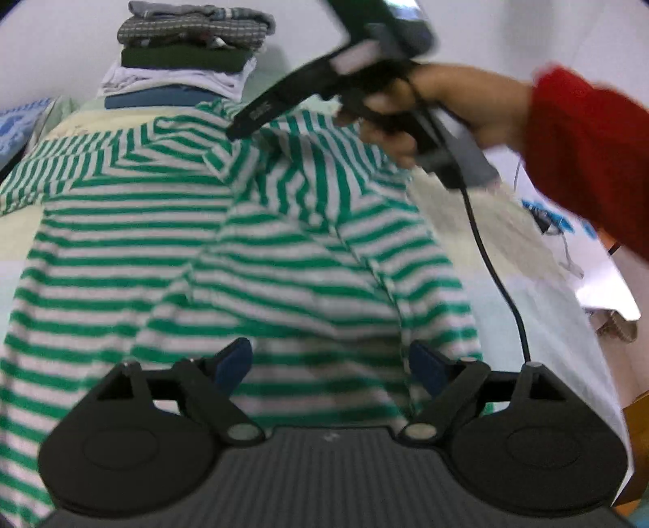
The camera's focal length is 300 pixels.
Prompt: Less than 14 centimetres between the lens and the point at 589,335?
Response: No.

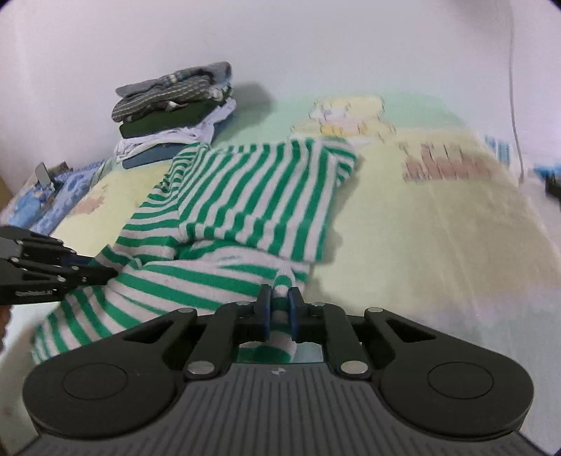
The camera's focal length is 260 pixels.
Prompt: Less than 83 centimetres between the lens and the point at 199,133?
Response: Yes.

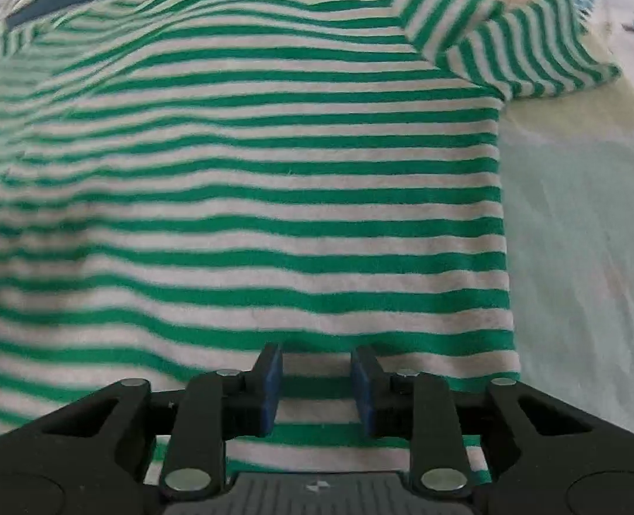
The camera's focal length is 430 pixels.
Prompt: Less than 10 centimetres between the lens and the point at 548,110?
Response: No.

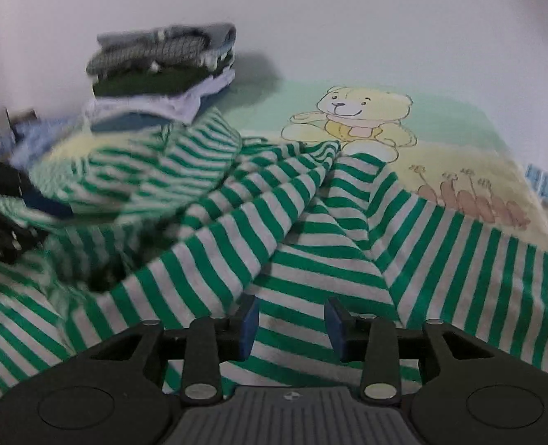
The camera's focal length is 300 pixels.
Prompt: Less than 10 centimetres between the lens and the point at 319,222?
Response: No.

